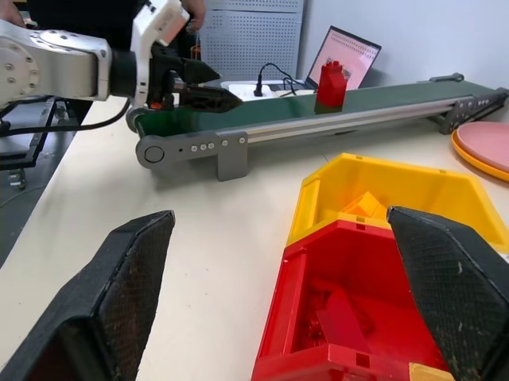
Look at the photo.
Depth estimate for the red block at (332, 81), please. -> 49.0 cm or so.
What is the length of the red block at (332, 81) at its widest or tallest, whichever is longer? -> About 7.1 cm.
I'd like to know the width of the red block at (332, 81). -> It's about 4.1 cm across.
